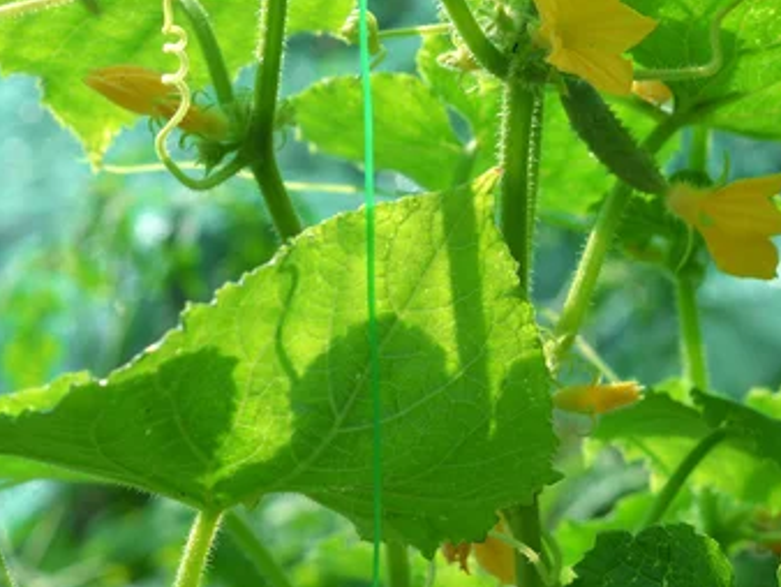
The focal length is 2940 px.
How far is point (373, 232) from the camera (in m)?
0.668
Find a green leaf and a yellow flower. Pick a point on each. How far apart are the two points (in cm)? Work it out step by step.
Green leaf: pixel (315, 394), depth ≈ 68.5 cm
Yellow flower: pixel (153, 98), depth ≈ 75.4 cm
Difference across the image ≈ 8.3 cm
Depth difference = 75.4 - 68.5 = 6.9 cm
Straight-line distance = √(difference across the image² + depth difference²) = √(8.3² + 6.9²) = 10.8 cm
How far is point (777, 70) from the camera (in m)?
0.819
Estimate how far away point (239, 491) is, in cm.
70.1
